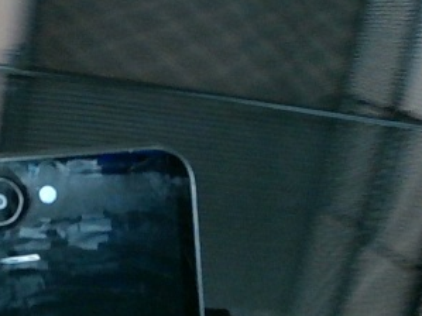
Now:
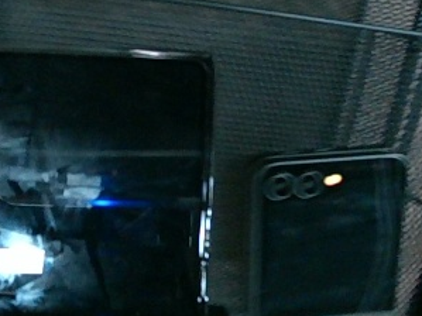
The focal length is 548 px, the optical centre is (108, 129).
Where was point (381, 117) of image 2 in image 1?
[365, 181]
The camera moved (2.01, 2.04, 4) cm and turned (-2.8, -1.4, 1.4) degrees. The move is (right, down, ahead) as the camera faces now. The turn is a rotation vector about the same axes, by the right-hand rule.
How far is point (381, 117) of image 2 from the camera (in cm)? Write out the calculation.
In image 1: (365, 181)
Lens distortion: small
Corrected for the turn = (365, 181) rotated by (2.8, 1.4, -1.4) degrees = (382, 148)
Shift in y = 148 - 117 = 31 px
Pixels from centre = 148 - 129 = 19 px
Depth = (focal length * move down - pixels from centre * move ahead) / shift = (548 * 2.04 - 19 * 4) / 31 = (1117.92 - 76) / 31 = 1041.92 / 31 = 33.6 cm
